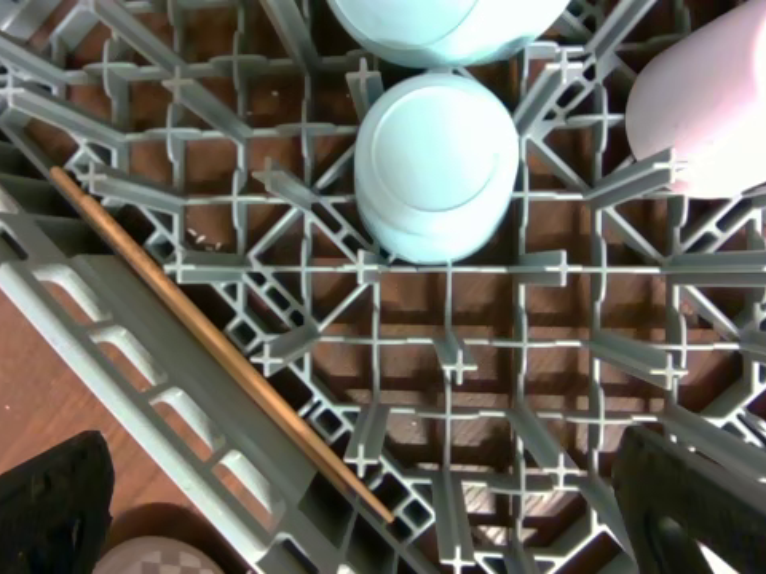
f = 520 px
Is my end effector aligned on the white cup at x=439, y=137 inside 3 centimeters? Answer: Nope
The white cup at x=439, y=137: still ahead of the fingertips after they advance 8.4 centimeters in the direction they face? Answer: Yep
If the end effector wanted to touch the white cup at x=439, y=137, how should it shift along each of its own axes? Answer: 3.0 centimeters right / 4.3 centimeters up / 11.1 centimeters forward
